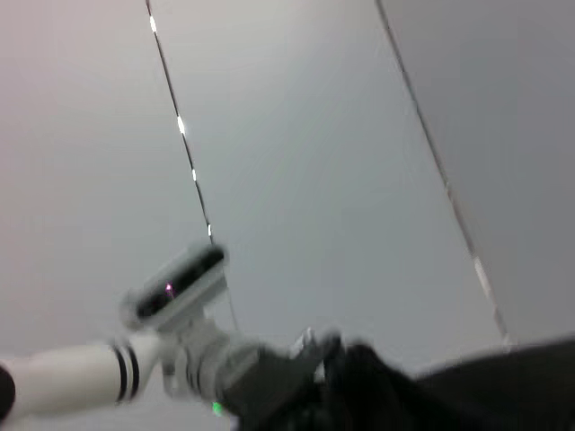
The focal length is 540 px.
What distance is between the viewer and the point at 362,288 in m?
0.858

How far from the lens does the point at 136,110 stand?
0.860 metres

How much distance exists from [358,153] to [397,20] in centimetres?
23.6

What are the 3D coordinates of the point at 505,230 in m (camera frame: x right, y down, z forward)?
(0.326, 0.021, 0.841)

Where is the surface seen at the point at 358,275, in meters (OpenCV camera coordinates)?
(0.103, 0.093, 0.861)

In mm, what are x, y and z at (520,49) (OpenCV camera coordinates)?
(309, -227, 747)

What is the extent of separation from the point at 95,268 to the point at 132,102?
0.265m

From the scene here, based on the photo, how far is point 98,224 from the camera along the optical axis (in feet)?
2.659

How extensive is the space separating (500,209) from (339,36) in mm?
396

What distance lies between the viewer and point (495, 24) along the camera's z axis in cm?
77.2

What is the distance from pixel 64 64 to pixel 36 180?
191 mm

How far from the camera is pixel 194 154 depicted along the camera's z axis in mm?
860

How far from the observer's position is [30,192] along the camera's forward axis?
0.802 meters

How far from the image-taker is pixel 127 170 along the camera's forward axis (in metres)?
0.837

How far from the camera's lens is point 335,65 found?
3.047 ft

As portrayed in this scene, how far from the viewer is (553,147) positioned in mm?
736

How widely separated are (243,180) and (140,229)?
0.176 meters

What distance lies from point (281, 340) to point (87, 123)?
0.445m
